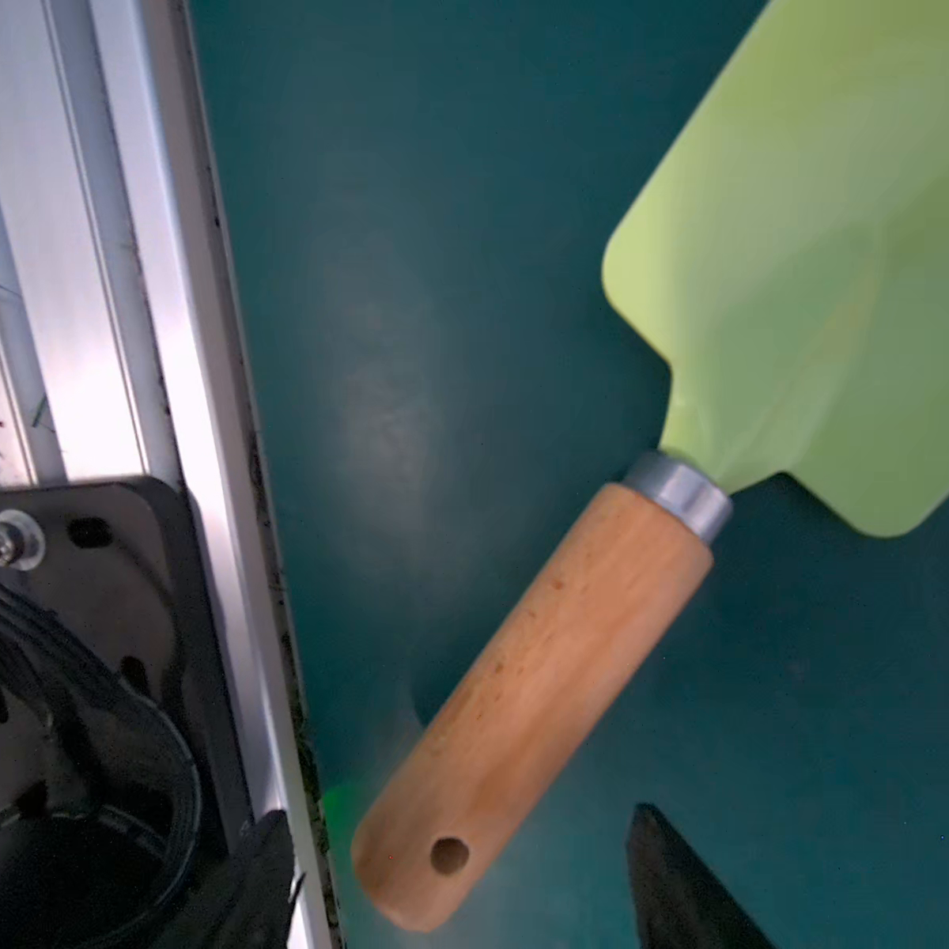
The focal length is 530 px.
three-part fingertip move to the wooden handle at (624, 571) - Right: 26 millimeters, up: 40 millimeters, forward: 9 millimeters.
